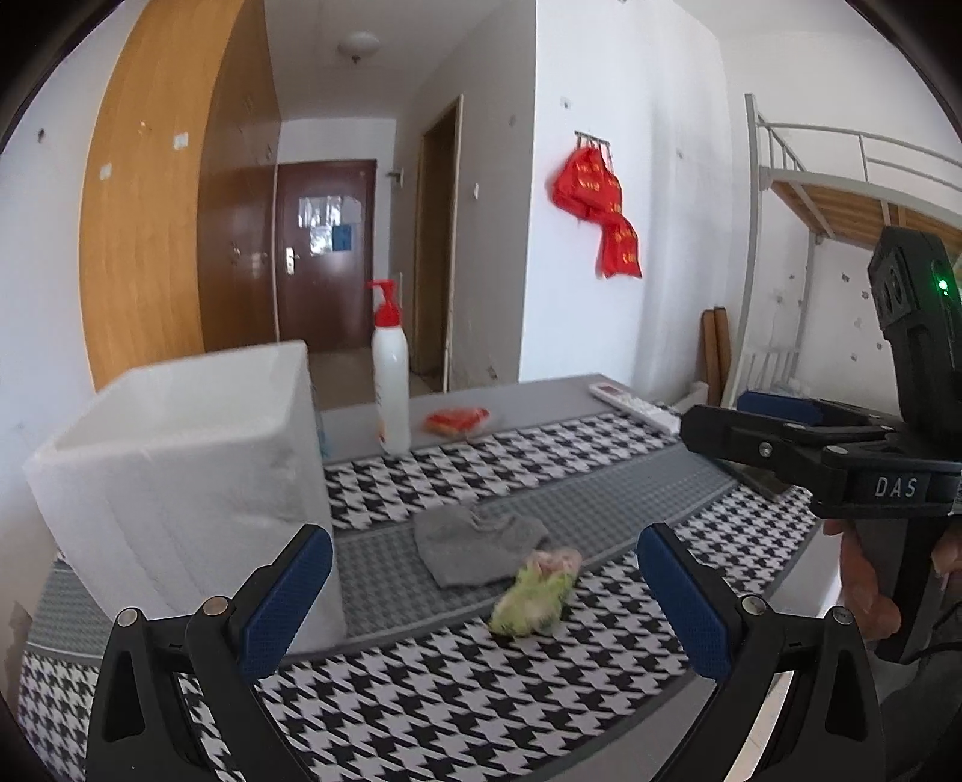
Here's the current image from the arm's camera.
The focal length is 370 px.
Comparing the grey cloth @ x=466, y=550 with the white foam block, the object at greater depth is the grey cloth.
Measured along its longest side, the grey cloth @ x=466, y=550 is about 9.8 centimetres.
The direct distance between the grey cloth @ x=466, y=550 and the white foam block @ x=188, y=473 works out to 21.1 centimetres.
